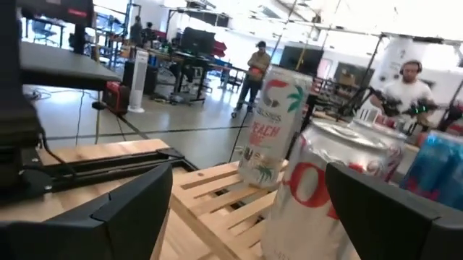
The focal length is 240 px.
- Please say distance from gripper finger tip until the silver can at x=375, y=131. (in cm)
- around 18.6 cm
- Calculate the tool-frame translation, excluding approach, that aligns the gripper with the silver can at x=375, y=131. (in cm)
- 13.5 cm right, 2.6 cm down
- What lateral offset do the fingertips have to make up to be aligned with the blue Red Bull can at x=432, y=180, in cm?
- 17.8 cm right
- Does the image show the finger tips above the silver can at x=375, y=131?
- no
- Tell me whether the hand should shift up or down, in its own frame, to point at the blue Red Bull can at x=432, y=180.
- down
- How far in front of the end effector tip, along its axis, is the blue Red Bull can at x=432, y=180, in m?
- around 0.091 m
